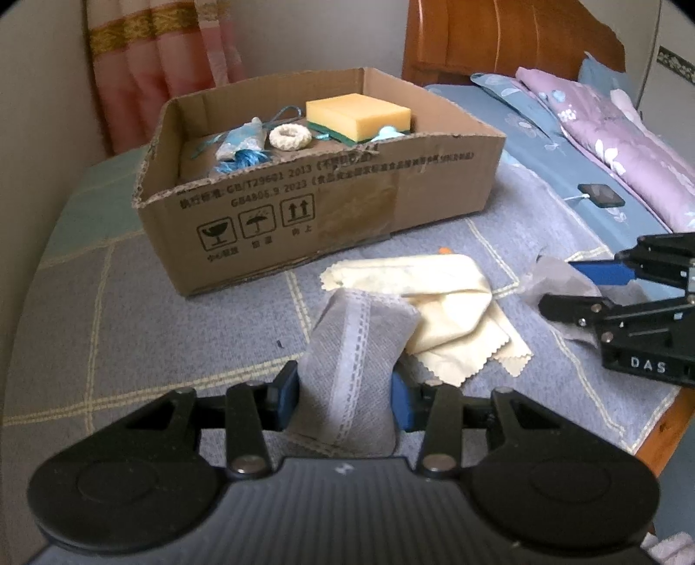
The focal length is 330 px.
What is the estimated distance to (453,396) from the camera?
9.2cm

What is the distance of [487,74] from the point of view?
89.5cm

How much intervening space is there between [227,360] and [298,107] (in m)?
0.327

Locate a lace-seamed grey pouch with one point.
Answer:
[352,347]

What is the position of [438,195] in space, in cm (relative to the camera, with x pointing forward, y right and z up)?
(22.2, 6.9, 7.1)

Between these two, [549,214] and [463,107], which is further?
[463,107]

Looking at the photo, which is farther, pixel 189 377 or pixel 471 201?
pixel 471 201

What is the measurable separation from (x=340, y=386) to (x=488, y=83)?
3.911 feet

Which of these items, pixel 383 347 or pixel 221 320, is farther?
pixel 221 320

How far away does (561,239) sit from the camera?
0.803ft

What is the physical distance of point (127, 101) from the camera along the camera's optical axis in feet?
1.498

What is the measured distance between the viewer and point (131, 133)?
0.507 meters

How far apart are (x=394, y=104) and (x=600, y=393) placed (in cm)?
34.7

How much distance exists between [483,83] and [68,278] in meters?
1.249

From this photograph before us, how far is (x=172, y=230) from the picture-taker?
15.4 centimetres

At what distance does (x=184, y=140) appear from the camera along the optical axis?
321mm

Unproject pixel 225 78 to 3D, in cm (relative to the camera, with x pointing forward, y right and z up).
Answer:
(58.2, -27.2, 48.9)

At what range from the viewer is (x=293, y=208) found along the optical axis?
180 mm
